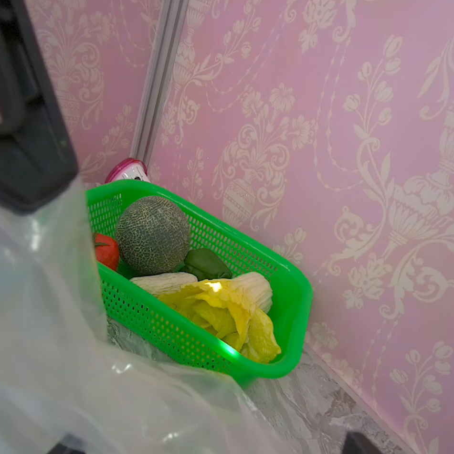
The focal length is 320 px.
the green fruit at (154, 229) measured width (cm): 11
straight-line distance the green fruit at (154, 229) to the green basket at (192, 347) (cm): 17
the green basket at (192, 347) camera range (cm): 39
